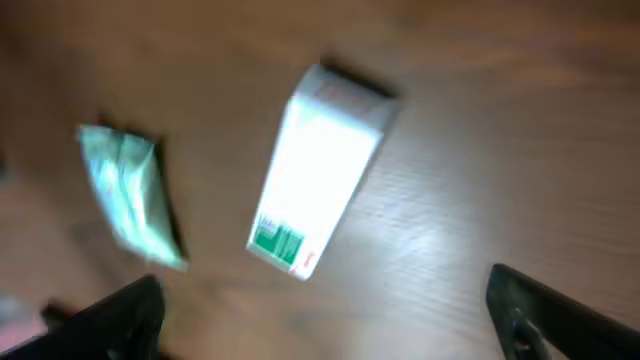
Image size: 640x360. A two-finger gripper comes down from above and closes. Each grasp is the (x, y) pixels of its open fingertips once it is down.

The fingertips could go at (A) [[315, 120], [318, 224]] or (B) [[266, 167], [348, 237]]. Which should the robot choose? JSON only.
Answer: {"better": "B", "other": "too_narrow"}

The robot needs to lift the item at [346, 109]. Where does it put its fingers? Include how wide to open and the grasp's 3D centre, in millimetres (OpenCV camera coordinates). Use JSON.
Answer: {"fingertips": [[268, 157], [364, 210]], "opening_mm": 74, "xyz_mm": [-2, 3, 217]}

